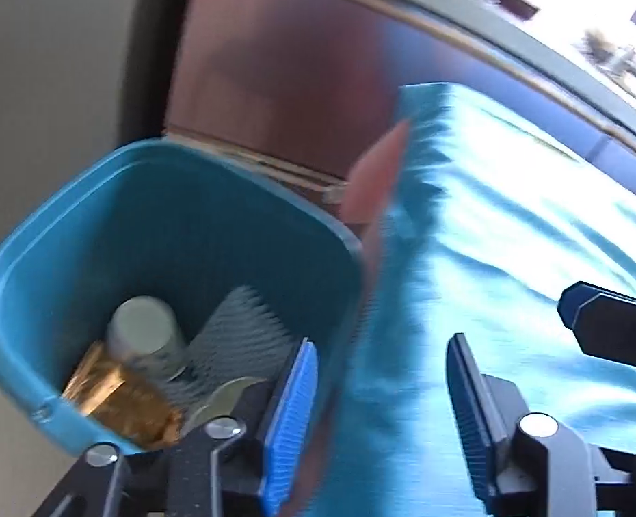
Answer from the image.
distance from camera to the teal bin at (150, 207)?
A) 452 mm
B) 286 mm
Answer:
B
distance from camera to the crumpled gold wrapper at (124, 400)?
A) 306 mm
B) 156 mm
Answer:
A
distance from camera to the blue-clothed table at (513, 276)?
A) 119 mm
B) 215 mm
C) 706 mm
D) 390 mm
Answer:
B
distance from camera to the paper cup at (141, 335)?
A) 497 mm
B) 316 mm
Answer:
B
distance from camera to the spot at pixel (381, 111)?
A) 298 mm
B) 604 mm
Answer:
B
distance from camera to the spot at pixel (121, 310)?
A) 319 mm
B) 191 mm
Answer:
A
